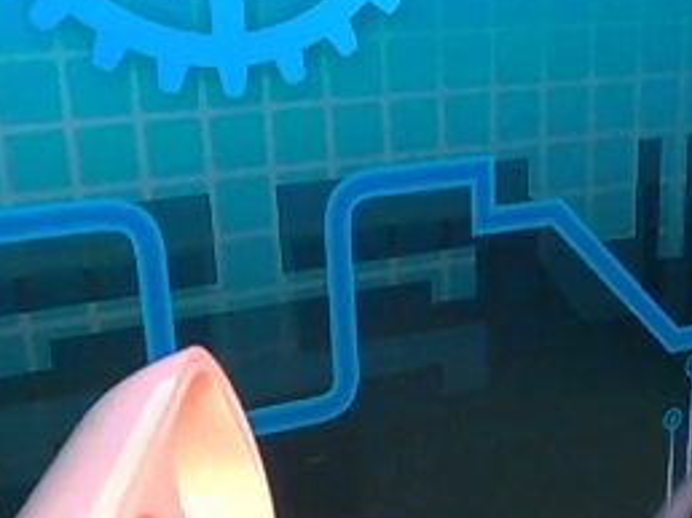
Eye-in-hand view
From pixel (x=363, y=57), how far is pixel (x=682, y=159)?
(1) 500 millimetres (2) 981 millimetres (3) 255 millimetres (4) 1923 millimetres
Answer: (3) 255 millimetres
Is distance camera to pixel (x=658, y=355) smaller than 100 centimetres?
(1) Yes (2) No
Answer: (1) Yes
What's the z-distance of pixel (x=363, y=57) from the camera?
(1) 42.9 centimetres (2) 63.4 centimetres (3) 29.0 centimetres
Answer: (2) 63.4 centimetres
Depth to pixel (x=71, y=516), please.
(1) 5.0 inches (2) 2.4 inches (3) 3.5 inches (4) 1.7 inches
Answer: (2) 2.4 inches
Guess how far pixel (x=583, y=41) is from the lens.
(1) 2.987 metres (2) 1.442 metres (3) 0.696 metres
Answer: (3) 0.696 metres
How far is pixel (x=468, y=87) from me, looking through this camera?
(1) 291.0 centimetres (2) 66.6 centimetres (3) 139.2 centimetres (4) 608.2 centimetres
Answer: (2) 66.6 centimetres
